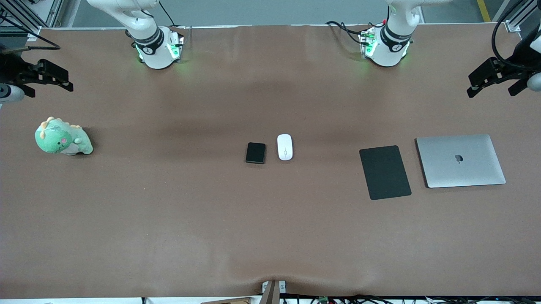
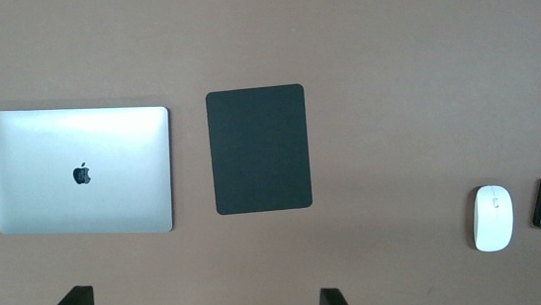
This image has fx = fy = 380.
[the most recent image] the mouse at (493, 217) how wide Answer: Approximately 6.2 cm
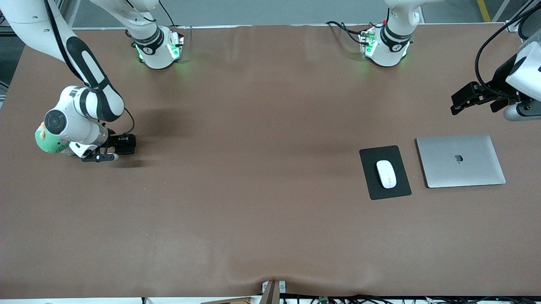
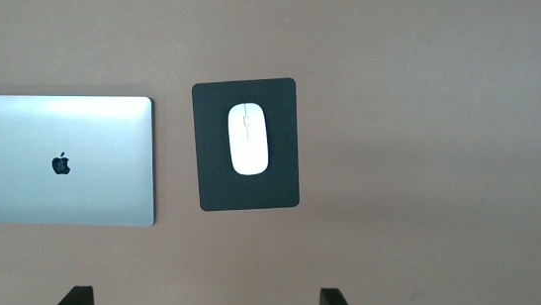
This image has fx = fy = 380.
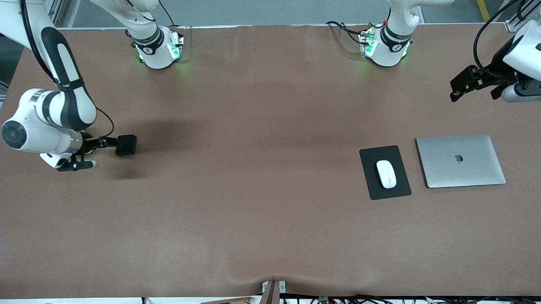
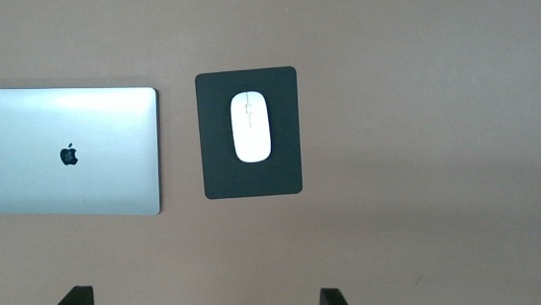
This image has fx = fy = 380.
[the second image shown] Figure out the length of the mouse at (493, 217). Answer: Approximately 11.4 cm
